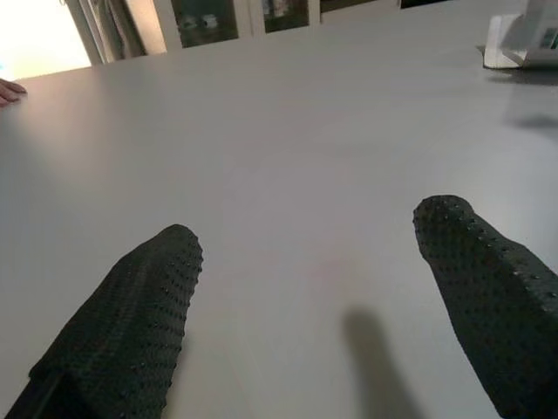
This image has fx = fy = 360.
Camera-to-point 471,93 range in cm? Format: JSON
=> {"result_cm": 32.4}
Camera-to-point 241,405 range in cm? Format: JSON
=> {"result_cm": 12.0}
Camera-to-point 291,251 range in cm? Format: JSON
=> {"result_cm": 17.8}
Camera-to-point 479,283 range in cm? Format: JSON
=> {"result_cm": 7.2}
